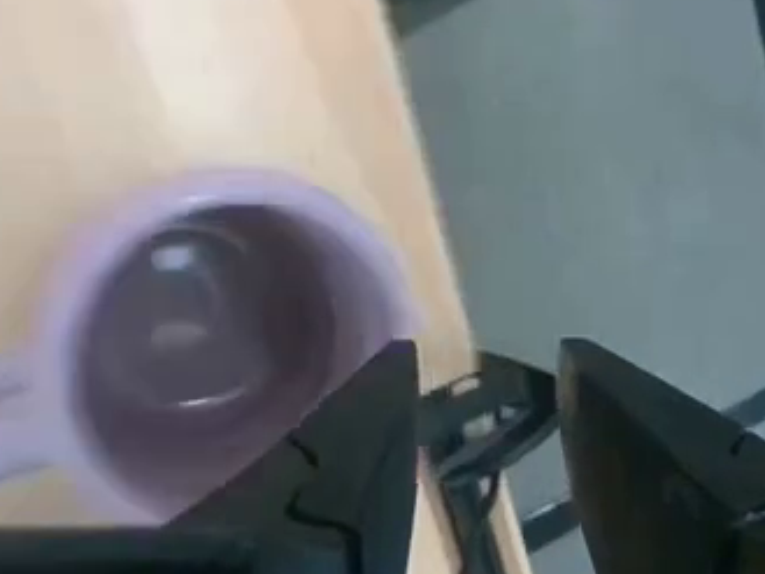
What's the range from the camera to the purple mug seen at [229, 298] in inches?
Answer:
Around 10.0 in.
Is the purple mug seen at [229, 298] further left than the gripper is? Return a boolean.
Answer:
True
